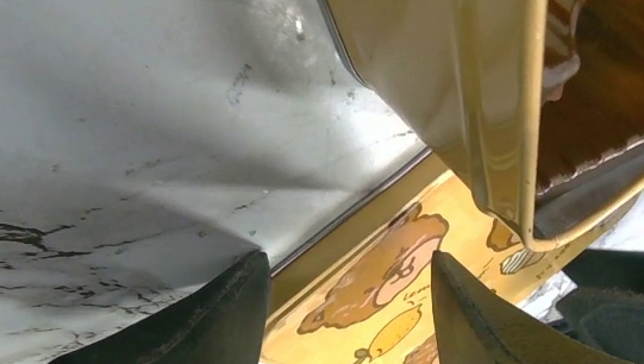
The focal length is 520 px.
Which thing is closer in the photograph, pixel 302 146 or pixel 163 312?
pixel 163 312

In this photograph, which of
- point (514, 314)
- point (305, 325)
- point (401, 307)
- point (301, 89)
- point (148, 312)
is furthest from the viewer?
point (401, 307)

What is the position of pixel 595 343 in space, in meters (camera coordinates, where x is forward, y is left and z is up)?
(0.213, -0.120, -0.071)

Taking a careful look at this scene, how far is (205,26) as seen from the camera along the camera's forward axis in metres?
0.096

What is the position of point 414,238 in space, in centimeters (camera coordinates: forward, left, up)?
(17.3, -3.2, -1.9)

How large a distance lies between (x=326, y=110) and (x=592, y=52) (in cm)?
6.0

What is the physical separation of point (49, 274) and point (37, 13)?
6.0 centimetres

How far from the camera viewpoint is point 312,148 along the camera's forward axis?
0.431 ft

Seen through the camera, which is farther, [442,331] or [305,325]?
[305,325]

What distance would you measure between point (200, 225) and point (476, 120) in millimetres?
83

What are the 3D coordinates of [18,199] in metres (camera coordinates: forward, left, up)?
(0.101, 0.056, -0.003)

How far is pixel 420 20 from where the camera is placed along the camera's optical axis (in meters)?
0.067

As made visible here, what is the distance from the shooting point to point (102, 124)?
0.099m

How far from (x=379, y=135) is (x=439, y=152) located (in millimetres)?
52

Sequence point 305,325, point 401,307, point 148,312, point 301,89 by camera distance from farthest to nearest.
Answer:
1. point 401,307
2. point 305,325
3. point 148,312
4. point 301,89

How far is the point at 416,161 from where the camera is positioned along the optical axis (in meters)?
0.157

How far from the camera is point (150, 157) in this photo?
10.9 cm

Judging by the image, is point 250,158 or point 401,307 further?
point 401,307

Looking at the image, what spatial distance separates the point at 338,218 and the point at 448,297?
0.053 meters

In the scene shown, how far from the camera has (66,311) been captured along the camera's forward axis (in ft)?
0.417

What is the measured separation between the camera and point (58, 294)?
0.122 metres

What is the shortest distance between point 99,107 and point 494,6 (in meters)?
0.074

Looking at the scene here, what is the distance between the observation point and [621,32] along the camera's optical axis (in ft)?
0.322
